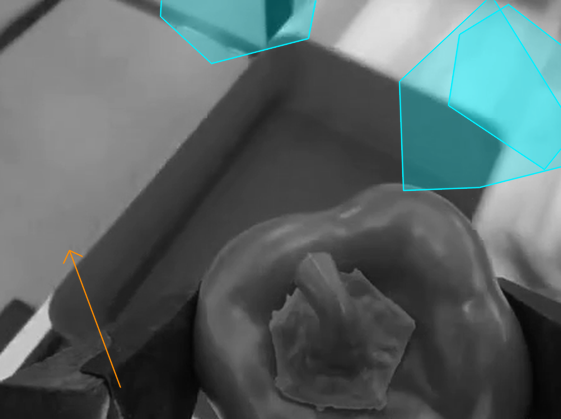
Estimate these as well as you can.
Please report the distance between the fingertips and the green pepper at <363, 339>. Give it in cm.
roughly 2.9 cm
